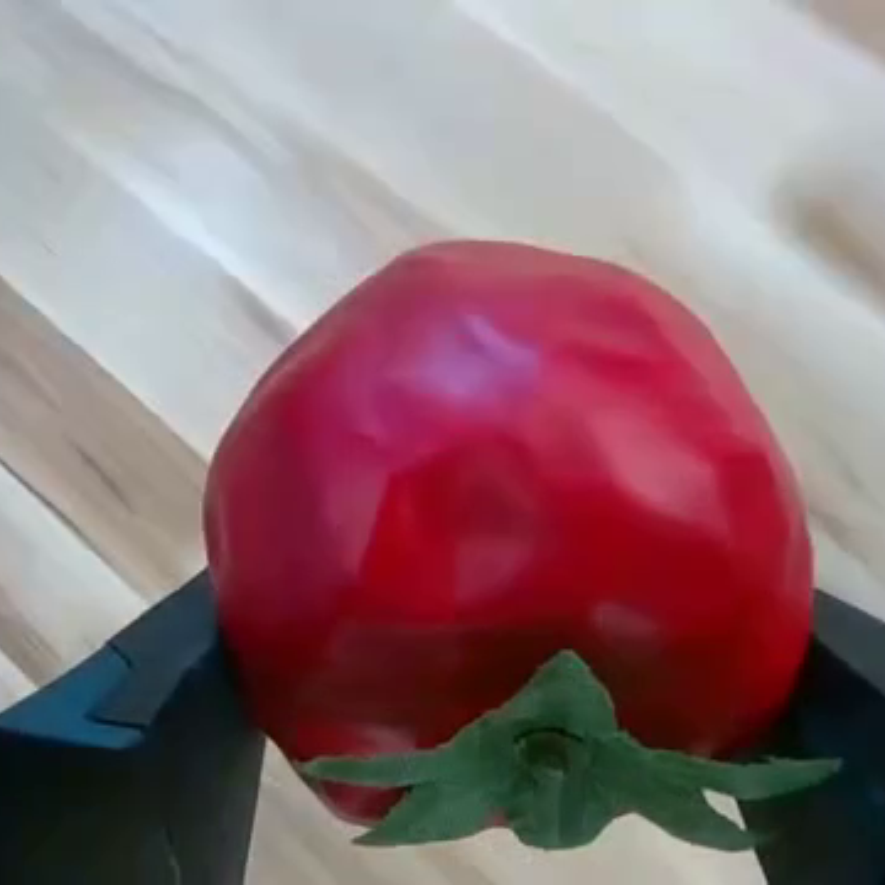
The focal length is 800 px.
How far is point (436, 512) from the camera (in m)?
0.066
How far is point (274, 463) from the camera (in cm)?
7.4
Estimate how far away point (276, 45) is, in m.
0.209
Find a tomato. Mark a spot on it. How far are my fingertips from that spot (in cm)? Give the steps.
Where the fingertips would meet: at (507, 579), depth: about 10.9 cm
Tomato: at (505, 512), depth: about 6.5 cm
Ahead = object depth - fingertip depth = 6.5 - 10.9 = -4.4 cm
Right of the fingertips: about -0.4 cm
Down from the fingertips: about -1.3 cm
Straight-line distance = sqrt(ahead^2 + right^2 + down^2) = sqrt((-4.4)^2 + (-0.4)^2 + (-1.3)^2) = 4.6 cm
